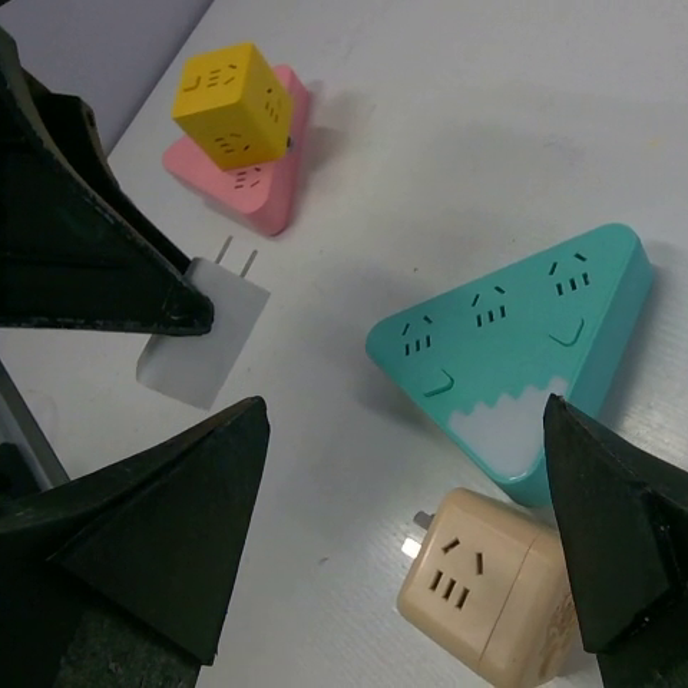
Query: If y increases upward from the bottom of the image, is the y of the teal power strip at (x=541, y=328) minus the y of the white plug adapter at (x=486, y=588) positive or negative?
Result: Positive
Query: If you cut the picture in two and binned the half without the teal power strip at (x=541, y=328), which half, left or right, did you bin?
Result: Left
